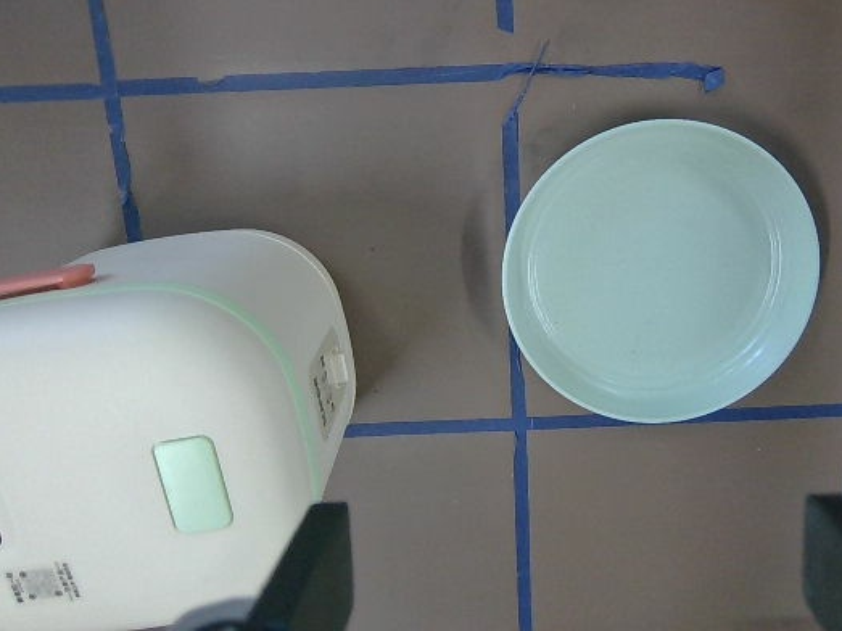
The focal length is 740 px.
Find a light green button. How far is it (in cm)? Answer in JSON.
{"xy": [185, 461], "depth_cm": 31.8}
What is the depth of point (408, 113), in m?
0.466
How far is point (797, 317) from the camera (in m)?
0.481
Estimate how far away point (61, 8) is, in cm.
44.6
